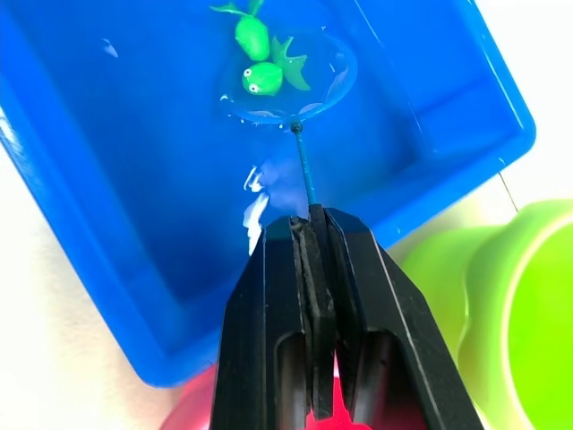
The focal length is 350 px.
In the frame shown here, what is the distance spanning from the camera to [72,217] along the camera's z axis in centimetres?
10.3

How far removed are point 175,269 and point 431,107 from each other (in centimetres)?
17.1

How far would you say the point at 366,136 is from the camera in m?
0.204

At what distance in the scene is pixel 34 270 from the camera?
16.0 centimetres

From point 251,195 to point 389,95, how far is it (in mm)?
107

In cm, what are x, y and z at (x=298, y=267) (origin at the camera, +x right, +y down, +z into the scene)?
(0.3, 1.1, 6.9)

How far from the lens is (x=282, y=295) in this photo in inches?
2.41

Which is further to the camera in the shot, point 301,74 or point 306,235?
point 301,74

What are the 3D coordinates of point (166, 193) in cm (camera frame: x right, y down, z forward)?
(-5.7, -0.9, 16.8)

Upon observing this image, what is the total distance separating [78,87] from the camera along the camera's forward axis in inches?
6.31

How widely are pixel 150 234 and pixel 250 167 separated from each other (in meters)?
0.058

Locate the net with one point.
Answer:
(295, 99)

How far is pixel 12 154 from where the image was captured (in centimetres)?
9.7

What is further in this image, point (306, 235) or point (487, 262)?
point (487, 262)

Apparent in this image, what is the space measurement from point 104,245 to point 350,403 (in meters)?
0.090

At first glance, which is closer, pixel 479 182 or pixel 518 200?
pixel 479 182

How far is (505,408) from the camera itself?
5.04 inches

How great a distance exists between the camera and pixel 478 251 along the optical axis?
15.7 centimetres
